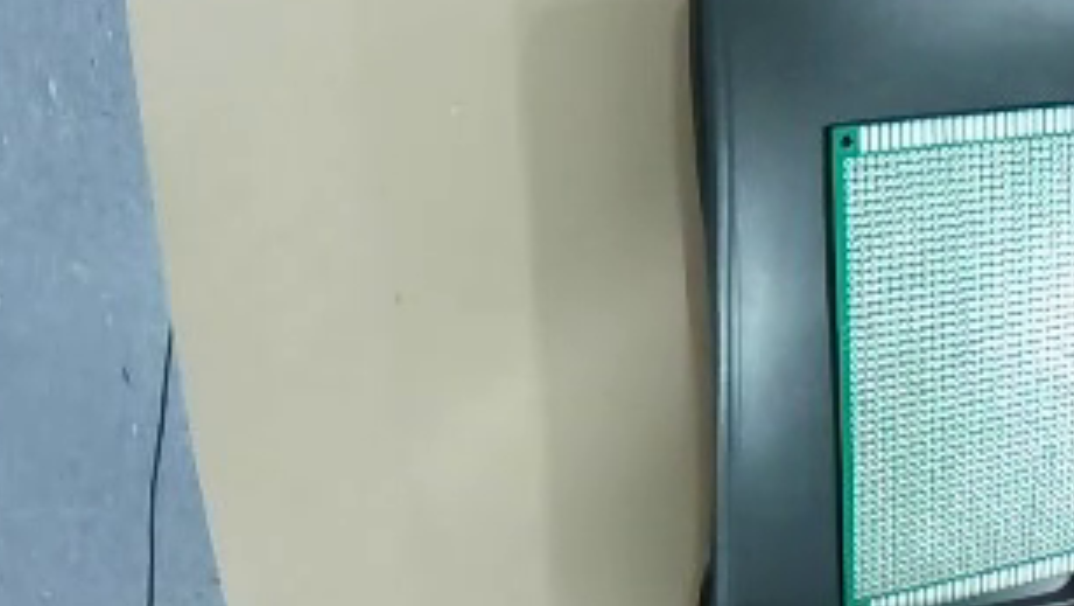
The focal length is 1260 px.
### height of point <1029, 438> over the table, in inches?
approx. 0.0 in

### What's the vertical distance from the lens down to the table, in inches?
approx. 9.6 in

